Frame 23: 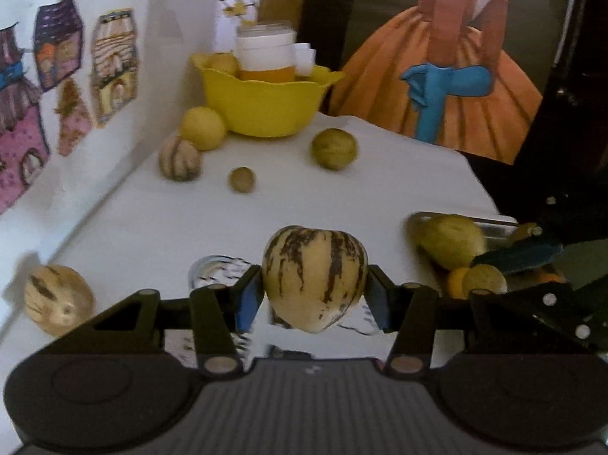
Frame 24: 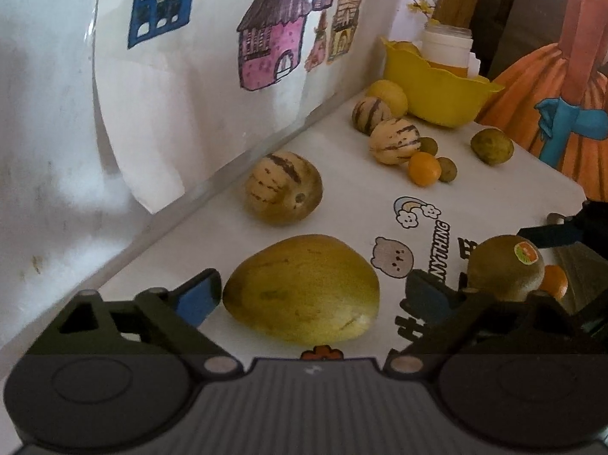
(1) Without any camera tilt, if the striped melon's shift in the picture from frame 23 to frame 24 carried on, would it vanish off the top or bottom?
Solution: top
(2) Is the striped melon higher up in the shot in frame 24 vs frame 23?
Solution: yes
